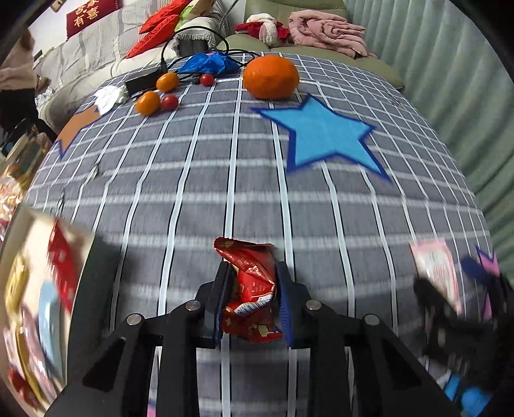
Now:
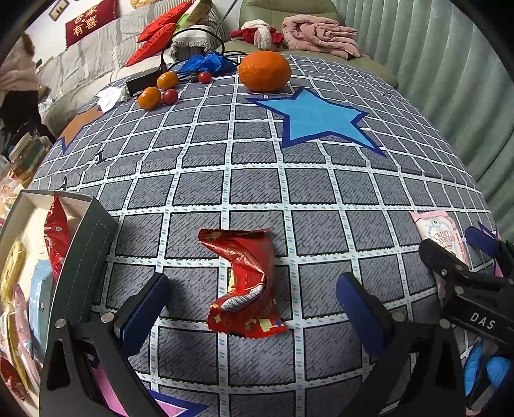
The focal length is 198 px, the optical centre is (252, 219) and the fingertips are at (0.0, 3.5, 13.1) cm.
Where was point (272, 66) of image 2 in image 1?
[279, 75]
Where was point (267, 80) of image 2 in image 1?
[273, 89]
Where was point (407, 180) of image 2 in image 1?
[410, 209]
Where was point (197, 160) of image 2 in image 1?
[199, 184]
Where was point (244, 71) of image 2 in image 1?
[249, 78]
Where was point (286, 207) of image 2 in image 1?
[288, 241]
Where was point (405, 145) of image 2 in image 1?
[411, 165]
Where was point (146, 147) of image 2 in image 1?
[145, 161]
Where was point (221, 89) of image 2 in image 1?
[224, 95]
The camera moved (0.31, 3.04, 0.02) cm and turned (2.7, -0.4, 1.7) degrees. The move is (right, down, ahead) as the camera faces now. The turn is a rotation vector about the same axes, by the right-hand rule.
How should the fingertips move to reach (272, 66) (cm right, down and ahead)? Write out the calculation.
In image 1: (279, 75)
Lens distortion: too large to triangulate
Estimated depth ≈ 19.7 cm
Right of the camera ≈ 2.5 cm
Down from the camera ≈ -19.6 cm
Offset = (right, down, depth) − fingertips = (2.5, -19.6, 19.7) − (0.0, 3.5, 13.1) = (2.5, -23.1, 6.6) cm
Between the fingers? no
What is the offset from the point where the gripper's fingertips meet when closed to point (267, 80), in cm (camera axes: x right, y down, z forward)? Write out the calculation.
In image 1: (273, 89)
Lens distortion: too large to triangulate
Estimated depth ≈ 21.1 cm
Right of the camera ≈ 1.9 cm
Down from the camera ≈ -18.2 cm
Offset = (right, down, depth) − fingertips = (1.9, -18.2, 21.1) − (0.0, 3.5, 13.1) = (1.9, -21.7, 8.0) cm
Between the fingers? no
